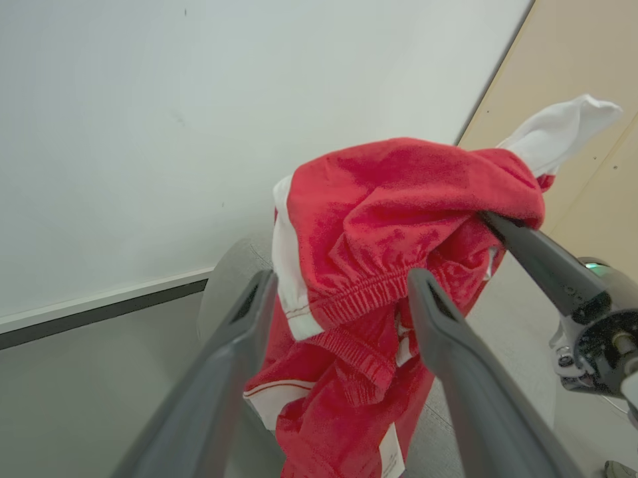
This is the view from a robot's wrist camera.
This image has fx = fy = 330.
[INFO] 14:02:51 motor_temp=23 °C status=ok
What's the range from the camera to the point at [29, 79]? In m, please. 0.411
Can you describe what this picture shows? A bunched-up red and white garment is held up by a dark robot arm at the right, with two blurry gripper fingers in the foreground and a pale wall behind.
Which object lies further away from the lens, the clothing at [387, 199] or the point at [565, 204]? point at [565, 204]
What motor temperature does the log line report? 23 °C
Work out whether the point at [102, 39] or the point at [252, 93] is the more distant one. point at [252, 93]
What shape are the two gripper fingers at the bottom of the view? They are long and narrow, tapering towards their tips.
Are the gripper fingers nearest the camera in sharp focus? No, the fingers in the foreground are blurry.
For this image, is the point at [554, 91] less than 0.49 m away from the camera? No
